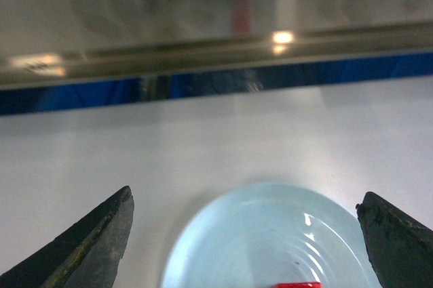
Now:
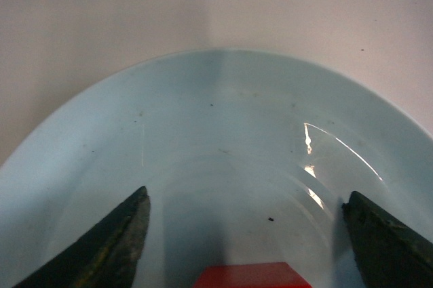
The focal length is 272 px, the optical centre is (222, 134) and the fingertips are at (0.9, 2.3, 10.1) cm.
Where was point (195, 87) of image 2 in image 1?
[255, 198]
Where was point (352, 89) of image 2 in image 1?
[328, 200]
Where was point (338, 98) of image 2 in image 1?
[322, 204]
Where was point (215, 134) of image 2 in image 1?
[267, 221]
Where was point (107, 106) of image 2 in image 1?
[213, 208]
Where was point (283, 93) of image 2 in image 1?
[296, 201]
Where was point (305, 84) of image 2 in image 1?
[306, 197]
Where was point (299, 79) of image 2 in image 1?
[303, 194]
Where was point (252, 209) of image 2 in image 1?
[288, 258]
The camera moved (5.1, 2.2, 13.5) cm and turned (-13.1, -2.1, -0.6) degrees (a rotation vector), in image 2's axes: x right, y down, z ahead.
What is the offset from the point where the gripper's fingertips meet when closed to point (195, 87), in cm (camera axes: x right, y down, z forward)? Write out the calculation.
Same point in image 1: (255, 198)
Lens distortion: small
Without the rotation = (255, 198) rotated by (13.1, 2.1, 0.6) degrees = (264, 135)
Disparity in x = 264 - 195 = 69 px
Pixels from centre = 264 - 222 = 42 px
Depth = (focal length × move right - pixels from centre × move ahead) / disparity = (272 × 5.1 - 42 × 13.5) / 69 = (1387.2 - 567) / 69 = 820.2 / 69 = 11.9 cm
Right of the camera = (x - centre x) × depth / focal length = (195 - 222) × 11.9 / 272 = -1.2 cm
Down from the camera = (y - centre y) × depth / focal length = (87 - 134) × 11.9 / 272 = -2.1 cm
From the fingertips = (right, down, depth) - fingertips = (-1.2, -2.1, 11.9) - (0.9, 2.3, 10.1) = (-2.1, -4.4, 1.8) cm
Between the fingers? no
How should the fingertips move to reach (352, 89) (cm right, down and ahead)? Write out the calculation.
Same point in image 1: (328, 200)
Lens distortion: small
Without the rotation = (328, 200) rotated by (13.1, 2.1, 0.6) degrees = (336, 138)
Disparity in y = 138 - 89 = 49 px
Pixels from centre = 138 - 134 = 4 px
Depth = (focal length × move down - pixels from centre × move ahead) / disparity = (272 × 2.2 - 4 × 13.5) / 49 = (598.4 - 54) / 49 = 544.4 / 49 = 11.1 cm
Right of the camera = (x - centre x) × depth / focal length = (352 - 222) × 11.1 / 272 = 5.3 cm
Down from the camera = (y - centre y) × depth / focal length = (89 - 134) × 11.1 / 272 = -1.8 cm
From the fingertips = (right, down, depth) - fingertips = (5.3, -1.8, 11.1) - (0.9, 2.3, 10.1) = (4.4, -4.1, 1.0) cm
Between the fingers? no
